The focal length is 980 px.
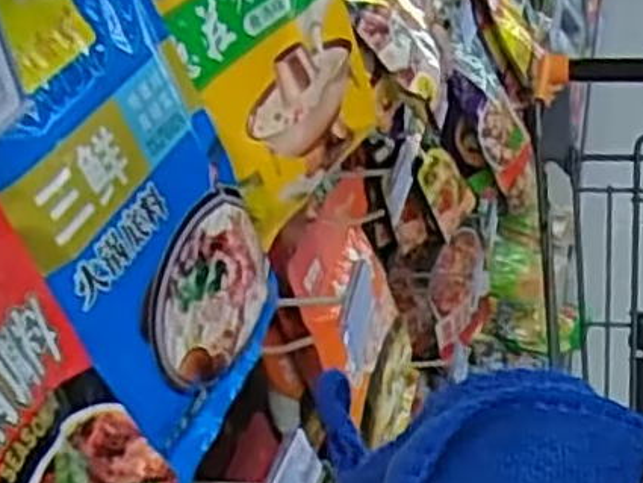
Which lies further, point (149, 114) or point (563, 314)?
point (563, 314)

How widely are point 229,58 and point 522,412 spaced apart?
1.641ft

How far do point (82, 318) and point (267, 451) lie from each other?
0.946ft

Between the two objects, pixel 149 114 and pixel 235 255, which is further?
pixel 235 255

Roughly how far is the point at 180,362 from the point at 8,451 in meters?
0.14

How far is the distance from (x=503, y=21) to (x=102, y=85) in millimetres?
1174

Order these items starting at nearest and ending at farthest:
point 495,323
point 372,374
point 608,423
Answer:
point 608,423, point 372,374, point 495,323

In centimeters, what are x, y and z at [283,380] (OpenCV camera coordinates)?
(-3.4, 13.8, 100.9)

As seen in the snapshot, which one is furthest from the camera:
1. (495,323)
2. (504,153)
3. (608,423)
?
(495,323)

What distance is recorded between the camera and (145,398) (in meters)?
0.53

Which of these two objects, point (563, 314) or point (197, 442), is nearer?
point (197, 442)

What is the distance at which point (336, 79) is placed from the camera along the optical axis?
0.73 metres

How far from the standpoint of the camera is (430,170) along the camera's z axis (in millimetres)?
1288

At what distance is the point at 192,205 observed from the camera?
58.5 centimetres

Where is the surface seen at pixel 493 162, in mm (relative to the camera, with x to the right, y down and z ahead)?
(256, -117, 1444)

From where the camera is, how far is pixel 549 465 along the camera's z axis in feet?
0.58

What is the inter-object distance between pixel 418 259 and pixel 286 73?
0.90 metres

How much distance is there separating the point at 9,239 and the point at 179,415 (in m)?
0.15

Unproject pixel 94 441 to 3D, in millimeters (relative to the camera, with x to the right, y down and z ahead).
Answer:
(-103, 92, 491)

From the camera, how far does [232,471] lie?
751mm

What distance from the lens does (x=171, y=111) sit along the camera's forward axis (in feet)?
1.90

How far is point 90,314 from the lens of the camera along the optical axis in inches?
19.64

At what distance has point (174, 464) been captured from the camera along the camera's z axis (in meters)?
0.56
